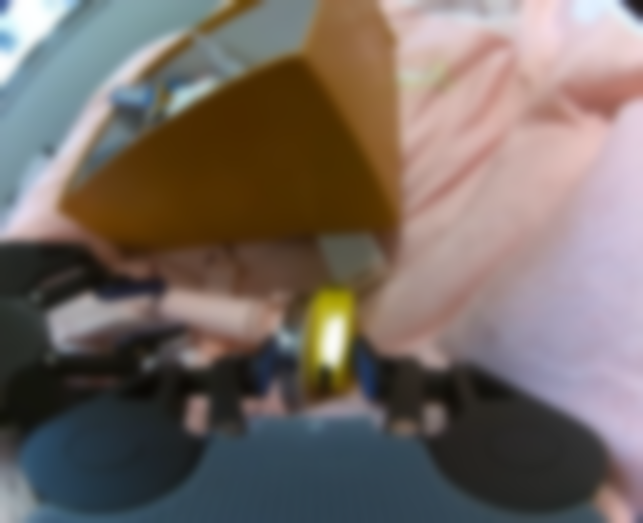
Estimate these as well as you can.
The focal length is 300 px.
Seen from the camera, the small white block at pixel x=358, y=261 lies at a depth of 7.0 in.
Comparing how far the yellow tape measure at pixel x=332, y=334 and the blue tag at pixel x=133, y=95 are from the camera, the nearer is the yellow tape measure.
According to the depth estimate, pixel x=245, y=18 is 8.8 in from the camera.
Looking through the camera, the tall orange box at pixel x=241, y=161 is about 5.2 in away.
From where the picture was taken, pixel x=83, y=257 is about 6.5 in away.
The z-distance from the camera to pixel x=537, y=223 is 4.2 in.
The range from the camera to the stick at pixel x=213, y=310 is 7.6 in.
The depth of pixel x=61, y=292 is 5.4 in.
